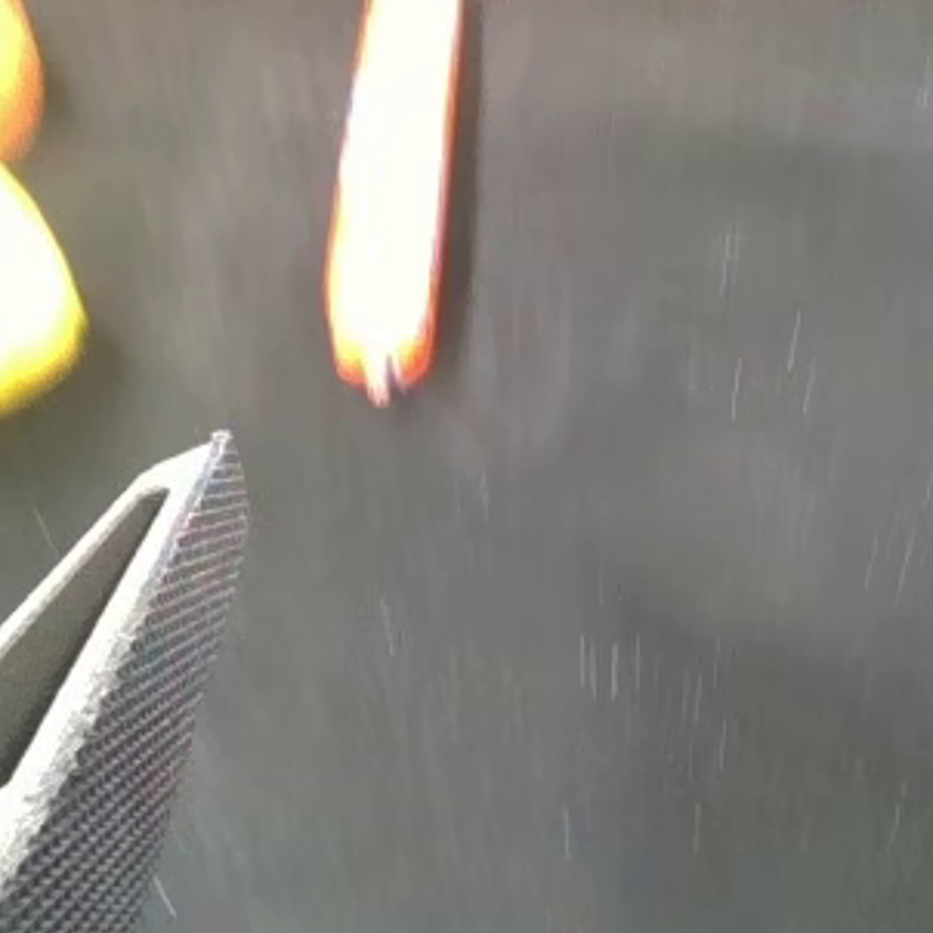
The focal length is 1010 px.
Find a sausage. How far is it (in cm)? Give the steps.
Pixel: (393, 177)
Edge pixels: (337, 174), (453, 187)
Size in the image = sqrt((453 - 337)^2 + (187 - 174)^2) = 117 px
Actual size: about 3.4 cm
Depth = focal length * actual size / size in the image = 1010 * 3.4 / 117 = 29.4 cm
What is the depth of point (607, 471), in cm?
25.9
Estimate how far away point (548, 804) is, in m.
0.222
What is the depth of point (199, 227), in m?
0.294
